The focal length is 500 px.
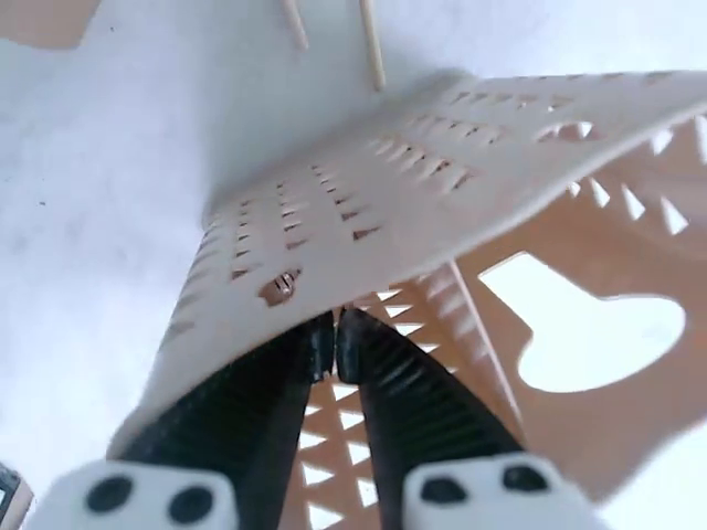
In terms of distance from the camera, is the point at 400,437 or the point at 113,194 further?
the point at 113,194

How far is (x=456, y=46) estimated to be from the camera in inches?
9.41

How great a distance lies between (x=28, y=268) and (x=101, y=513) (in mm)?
196

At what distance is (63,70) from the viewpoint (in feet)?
0.683

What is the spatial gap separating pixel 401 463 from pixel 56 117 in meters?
0.207

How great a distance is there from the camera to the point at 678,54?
0.867ft

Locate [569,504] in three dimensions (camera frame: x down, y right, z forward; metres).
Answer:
(0.036, 0.033, 0.074)

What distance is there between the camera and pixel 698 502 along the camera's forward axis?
1.265 ft

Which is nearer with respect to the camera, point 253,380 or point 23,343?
point 253,380

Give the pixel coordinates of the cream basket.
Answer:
(443, 188)

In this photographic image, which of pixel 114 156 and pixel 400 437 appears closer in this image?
pixel 400 437

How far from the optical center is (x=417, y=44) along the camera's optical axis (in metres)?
0.233

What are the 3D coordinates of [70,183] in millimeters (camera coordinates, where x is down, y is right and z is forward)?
(-32, -122, 222)

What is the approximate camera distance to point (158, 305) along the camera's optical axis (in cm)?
24.8

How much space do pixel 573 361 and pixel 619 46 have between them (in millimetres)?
180

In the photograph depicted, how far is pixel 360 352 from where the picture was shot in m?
0.118

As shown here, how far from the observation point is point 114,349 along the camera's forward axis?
250 mm

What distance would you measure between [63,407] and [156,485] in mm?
214
